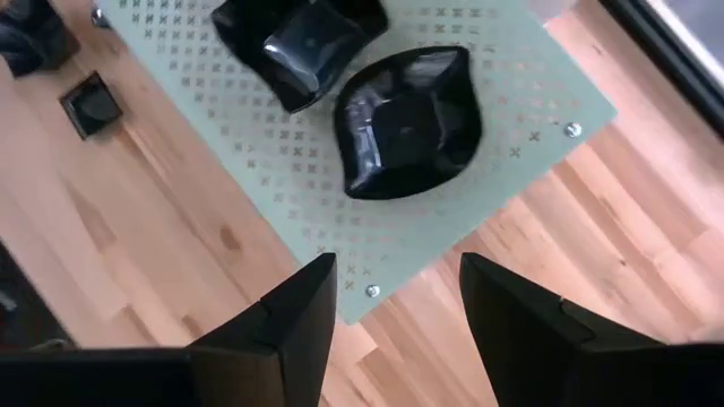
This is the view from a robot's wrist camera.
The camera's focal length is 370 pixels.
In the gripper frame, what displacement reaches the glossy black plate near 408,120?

Right: 1.4 cm / up: 2.4 cm / forward: 13.2 cm.

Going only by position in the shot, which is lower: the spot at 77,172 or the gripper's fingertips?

The gripper's fingertips.

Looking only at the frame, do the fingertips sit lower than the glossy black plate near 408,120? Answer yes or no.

Yes.

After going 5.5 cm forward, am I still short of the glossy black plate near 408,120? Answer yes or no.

Yes.

